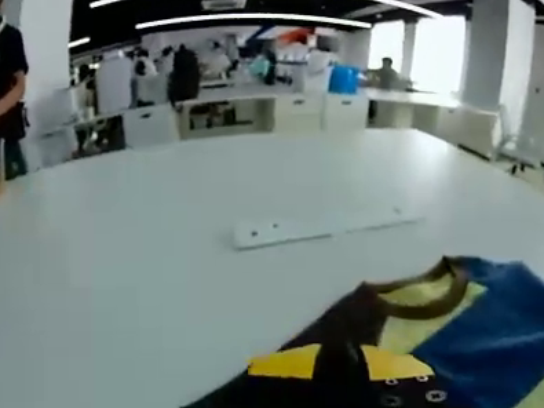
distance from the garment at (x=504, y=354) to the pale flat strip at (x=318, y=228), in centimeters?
Roughly 28.3 cm in a straight line.
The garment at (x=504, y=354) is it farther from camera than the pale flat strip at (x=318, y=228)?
no
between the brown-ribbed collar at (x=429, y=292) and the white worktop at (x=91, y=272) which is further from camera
the white worktop
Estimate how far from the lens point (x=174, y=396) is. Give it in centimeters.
Point (x=174, y=396) sits about 18.5 cm away.
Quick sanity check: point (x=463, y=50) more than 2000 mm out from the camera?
yes
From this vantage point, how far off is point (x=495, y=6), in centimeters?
Estimated at 256.7 cm.
